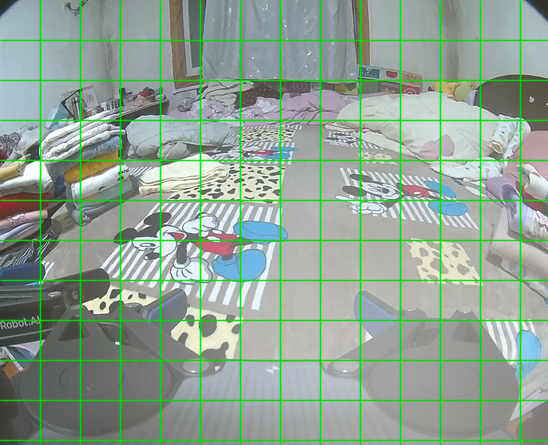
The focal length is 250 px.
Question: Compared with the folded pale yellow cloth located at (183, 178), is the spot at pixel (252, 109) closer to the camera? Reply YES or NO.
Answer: NO

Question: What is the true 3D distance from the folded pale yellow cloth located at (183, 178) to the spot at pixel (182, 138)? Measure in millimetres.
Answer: 356 mm

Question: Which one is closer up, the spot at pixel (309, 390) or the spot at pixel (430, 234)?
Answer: The spot at pixel (309, 390)

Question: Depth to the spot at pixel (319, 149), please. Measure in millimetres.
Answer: 974 mm

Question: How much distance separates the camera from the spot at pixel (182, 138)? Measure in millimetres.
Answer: 967 mm

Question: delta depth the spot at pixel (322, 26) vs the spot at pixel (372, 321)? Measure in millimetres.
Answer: 1219 mm

